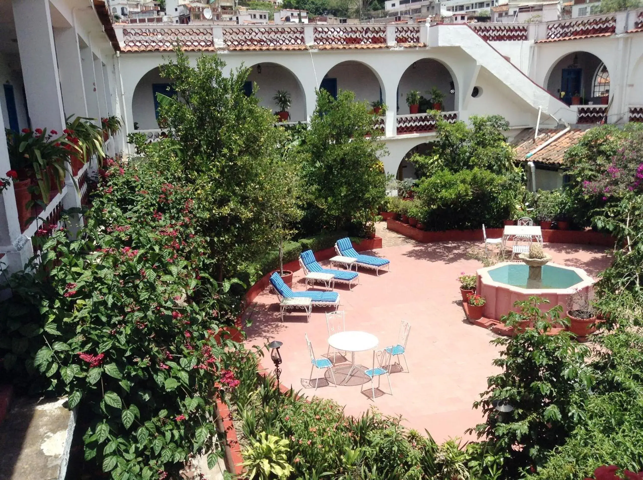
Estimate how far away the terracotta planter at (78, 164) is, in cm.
760.5
